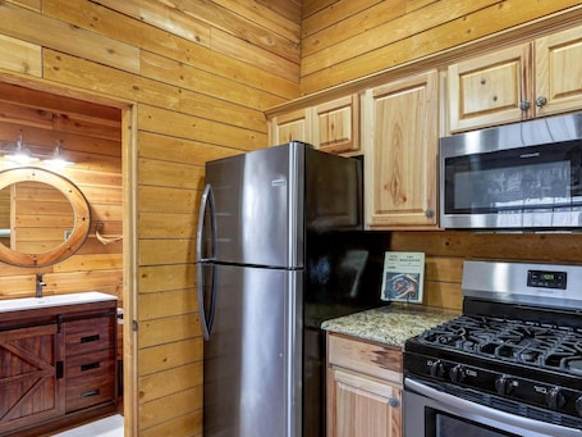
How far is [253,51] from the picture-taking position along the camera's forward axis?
2777 millimetres

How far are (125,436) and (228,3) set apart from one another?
2515 mm

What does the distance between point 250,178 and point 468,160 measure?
102 centimetres

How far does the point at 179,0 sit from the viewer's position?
244 cm

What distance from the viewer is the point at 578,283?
1.65 m

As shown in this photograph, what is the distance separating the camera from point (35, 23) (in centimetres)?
197

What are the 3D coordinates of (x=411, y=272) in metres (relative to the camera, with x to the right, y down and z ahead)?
(0.65, 0.29, 2.21)

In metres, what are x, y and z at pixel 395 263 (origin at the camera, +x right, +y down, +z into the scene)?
(0.59, 0.25, 2.28)

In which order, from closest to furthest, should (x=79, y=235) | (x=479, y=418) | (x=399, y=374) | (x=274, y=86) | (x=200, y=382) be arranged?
(x=479, y=418) < (x=399, y=374) < (x=200, y=382) < (x=274, y=86) < (x=79, y=235)

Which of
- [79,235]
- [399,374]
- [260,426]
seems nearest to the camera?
[399,374]

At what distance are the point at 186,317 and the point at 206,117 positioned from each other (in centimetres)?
115

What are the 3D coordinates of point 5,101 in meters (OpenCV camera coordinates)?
(-2.02, -0.82, 3.23)

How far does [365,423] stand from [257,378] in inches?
21.7

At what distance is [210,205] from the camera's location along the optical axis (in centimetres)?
232

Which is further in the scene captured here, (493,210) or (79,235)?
(79,235)

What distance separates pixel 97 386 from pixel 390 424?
7.54ft

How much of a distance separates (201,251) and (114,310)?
4.15ft

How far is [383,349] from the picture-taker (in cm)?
170

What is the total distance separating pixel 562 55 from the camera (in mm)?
1529

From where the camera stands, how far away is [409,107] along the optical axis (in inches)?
78.4

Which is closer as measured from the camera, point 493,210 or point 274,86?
point 493,210

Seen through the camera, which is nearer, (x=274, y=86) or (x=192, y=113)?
(x=192, y=113)

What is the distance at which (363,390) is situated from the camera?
69.7 inches
